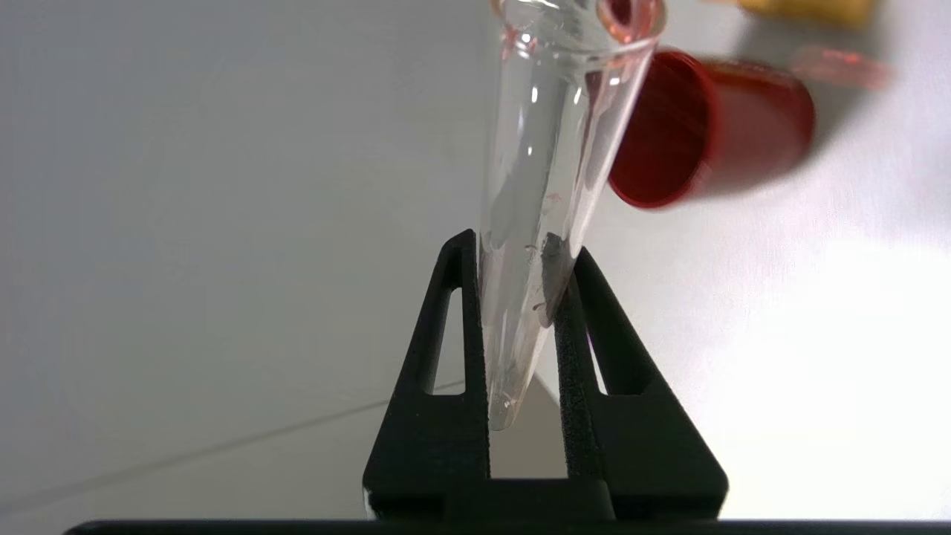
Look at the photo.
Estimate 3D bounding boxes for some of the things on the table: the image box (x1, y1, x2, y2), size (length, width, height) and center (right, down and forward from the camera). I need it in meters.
1. red cup: [610, 51, 815, 208], [0.074, 0.073, 0.089], [0.131, -0.077, 0.268] m

